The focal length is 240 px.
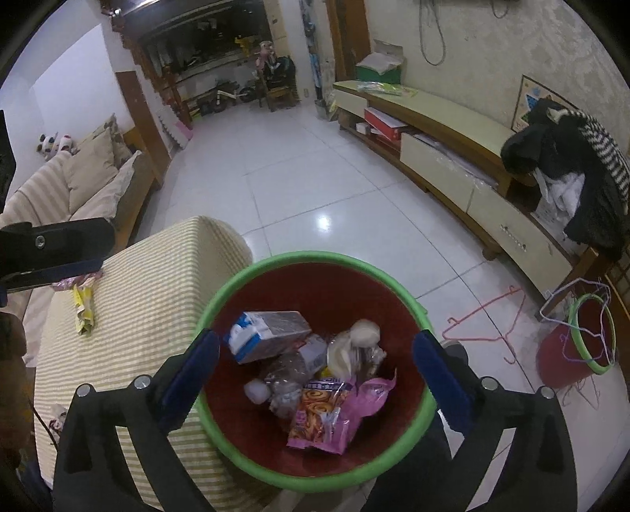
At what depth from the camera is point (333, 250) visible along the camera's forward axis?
91.9cm

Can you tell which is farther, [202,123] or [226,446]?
[202,123]

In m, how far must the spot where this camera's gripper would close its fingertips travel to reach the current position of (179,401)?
0.08

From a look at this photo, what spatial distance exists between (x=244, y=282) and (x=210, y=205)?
3.935ft

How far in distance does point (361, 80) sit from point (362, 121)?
397mm

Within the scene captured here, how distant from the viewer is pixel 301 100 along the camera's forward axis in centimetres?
247.3

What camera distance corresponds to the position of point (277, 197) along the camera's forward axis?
120.6cm

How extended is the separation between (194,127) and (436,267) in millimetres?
3750

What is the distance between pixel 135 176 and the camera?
1169 mm

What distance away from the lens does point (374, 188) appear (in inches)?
44.73

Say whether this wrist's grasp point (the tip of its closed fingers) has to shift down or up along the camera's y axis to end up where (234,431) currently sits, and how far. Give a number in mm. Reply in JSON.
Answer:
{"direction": "down", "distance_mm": 127}

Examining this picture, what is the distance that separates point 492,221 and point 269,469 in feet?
3.07

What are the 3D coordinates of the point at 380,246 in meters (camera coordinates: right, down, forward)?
(0.248, -0.070, 0.897)

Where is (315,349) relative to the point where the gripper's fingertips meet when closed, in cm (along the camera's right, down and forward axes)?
(-0.1, 8.2, 19.9)

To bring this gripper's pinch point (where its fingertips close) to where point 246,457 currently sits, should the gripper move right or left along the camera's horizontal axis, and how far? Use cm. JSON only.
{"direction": "left", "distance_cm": 5.9}

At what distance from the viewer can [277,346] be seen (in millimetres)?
278

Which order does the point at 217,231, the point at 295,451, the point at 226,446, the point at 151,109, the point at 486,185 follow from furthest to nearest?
1. the point at 151,109
2. the point at 486,185
3. the point at 217,231
4. the point at 295,451
5. the point at 226,446

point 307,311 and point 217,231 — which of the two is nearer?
point 307,311

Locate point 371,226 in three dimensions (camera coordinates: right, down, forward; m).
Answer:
(0.232, -0.160, 0.970)

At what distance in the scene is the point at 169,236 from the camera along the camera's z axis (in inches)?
15.53

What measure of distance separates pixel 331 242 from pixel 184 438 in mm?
836

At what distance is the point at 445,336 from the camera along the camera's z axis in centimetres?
63.7

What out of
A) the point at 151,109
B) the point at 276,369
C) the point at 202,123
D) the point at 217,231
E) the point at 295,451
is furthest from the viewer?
the point at 202,123

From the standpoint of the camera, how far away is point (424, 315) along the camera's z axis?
0.688 feet

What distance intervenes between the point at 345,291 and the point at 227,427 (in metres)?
0.21

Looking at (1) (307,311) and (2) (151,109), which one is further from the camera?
(2) (151,109)

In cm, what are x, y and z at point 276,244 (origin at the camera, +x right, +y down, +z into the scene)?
(-15.9, -8.6, 98.4)
